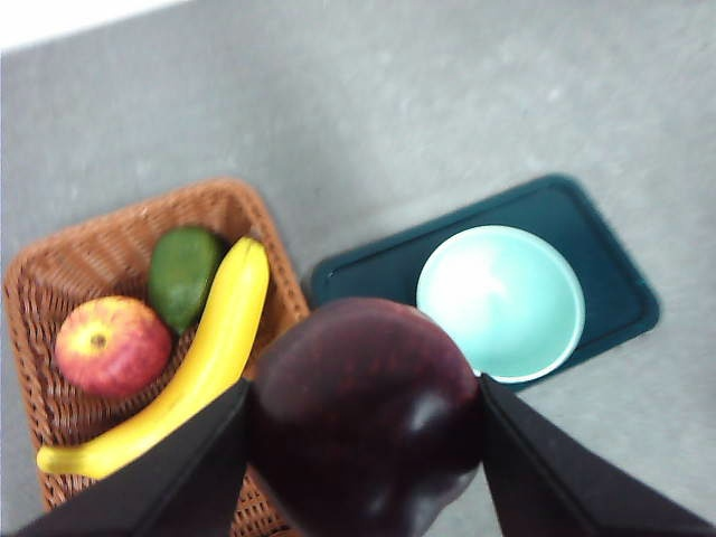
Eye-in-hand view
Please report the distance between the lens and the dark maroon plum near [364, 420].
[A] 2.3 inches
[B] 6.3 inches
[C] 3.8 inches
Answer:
[C] 3.8 inches
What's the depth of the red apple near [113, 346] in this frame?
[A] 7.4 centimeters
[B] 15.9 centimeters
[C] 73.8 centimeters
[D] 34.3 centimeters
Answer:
[D] 34.3 centimeters
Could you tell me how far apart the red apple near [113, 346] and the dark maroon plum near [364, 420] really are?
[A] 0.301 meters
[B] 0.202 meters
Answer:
[A] 0.301 meters
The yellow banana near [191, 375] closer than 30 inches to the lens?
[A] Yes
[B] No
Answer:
[A] Yes
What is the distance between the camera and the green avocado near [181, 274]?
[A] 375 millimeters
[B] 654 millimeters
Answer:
[A] 375 millimeters
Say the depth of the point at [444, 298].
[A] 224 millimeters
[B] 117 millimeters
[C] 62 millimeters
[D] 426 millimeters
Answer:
[D] 426 millimeters
